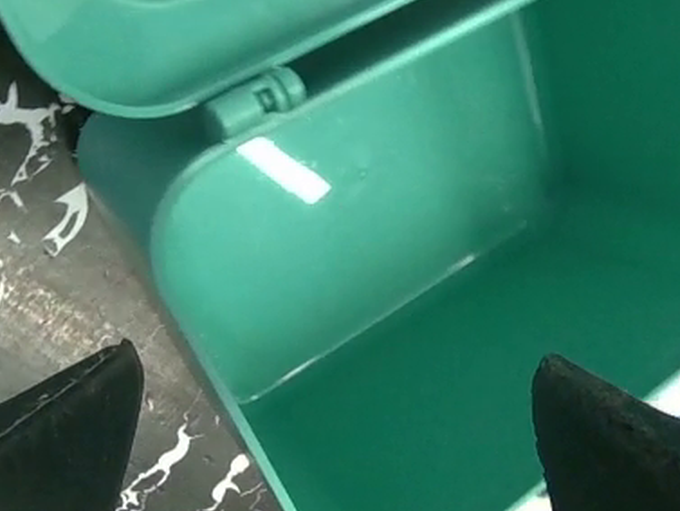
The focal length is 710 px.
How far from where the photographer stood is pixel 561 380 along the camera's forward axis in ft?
0.42

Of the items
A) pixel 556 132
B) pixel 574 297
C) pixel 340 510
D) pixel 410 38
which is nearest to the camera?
pixel 410 38

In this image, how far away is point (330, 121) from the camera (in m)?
0.29

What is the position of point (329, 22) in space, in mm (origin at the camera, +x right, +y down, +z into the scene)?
(-2, -52, 160)

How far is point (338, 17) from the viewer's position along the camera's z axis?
161mm

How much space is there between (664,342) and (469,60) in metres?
0.15

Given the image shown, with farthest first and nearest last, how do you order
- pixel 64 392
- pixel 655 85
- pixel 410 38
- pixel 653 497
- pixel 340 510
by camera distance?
pixel 655 85
pixel 340 510
pixel 410 38
pixel 64 392
pixel 653 497

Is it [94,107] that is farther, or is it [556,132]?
[556,132]

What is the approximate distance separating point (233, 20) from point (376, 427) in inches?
7.06

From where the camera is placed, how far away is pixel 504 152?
0.34 m

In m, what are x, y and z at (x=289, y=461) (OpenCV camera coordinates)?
(-0.020, 0.082, 0.281)

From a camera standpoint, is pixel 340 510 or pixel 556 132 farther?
pixel 556 132

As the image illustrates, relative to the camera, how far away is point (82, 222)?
26.0 cm

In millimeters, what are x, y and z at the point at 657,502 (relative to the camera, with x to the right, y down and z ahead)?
(40, 31, 87)

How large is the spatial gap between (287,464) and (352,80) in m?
0.17

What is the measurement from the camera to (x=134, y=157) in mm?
169

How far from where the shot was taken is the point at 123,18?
14.7cm

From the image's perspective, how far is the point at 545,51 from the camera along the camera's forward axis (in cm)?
32.2

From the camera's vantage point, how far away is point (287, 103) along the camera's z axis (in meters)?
0.15

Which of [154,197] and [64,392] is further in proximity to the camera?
[154,197]

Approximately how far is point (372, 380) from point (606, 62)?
167mm

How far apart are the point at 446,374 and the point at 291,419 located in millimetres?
69

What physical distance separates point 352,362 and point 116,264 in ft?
0.37
